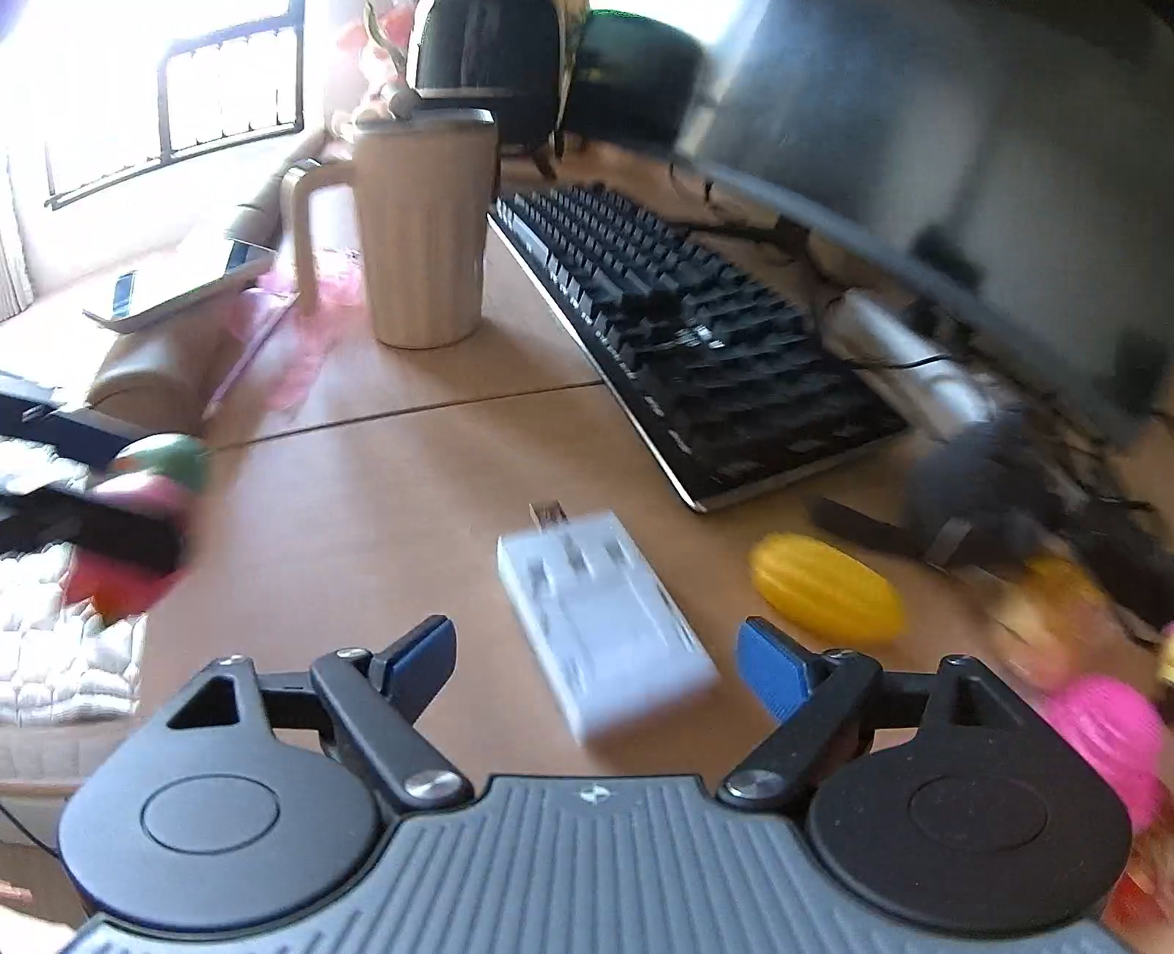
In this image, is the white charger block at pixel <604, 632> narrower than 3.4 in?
Yes

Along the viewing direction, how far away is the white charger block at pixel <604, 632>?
~17.5 cm

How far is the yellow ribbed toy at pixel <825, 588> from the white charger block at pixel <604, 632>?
~9.3 cm

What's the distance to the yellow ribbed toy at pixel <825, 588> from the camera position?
~20.0 cm

